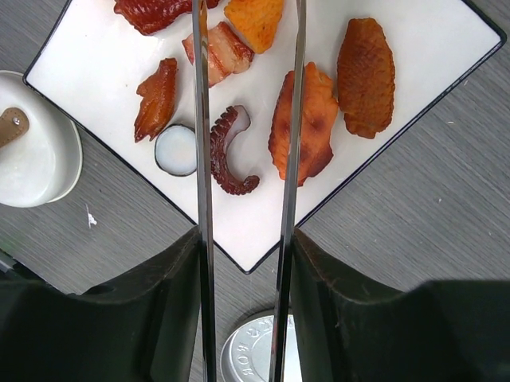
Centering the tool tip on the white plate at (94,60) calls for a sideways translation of 10 cm to the left.
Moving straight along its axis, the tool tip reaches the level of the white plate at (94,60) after 12 cm.
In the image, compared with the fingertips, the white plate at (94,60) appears higher.
